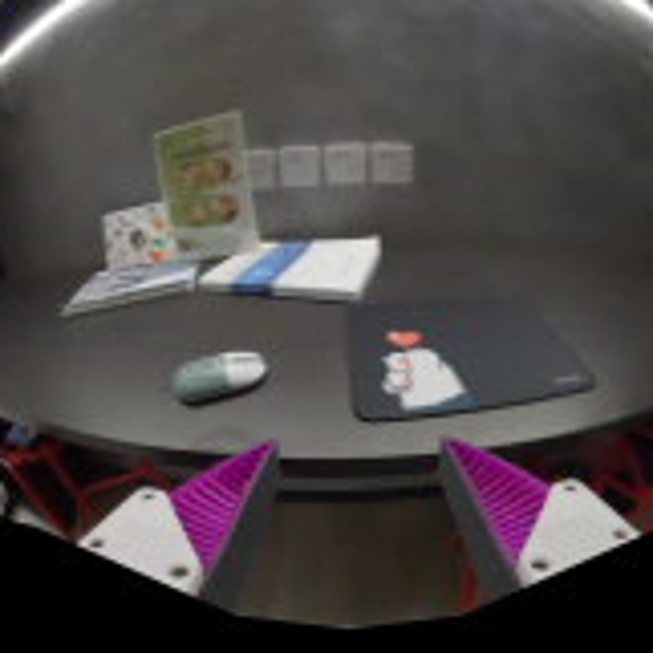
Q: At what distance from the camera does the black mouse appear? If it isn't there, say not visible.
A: not visible
Q: Locate a pale grey-green mouse with one point. If it isn't there, say not visible.
A: (x=221, y=371)
Q: Which lies at the greater depth: the point at (x=598, y=537) or the point at (x=241, y=148)?
A: The point at (x=241, y=148) is the farther one.
Q: Do you see a dark round table anywhere?
A: yes
Q: How far is the dark mouse mat from where the picture was taken? If it isn't there, say not visible.
A: Roughly 0.410 m from the viewpoint.
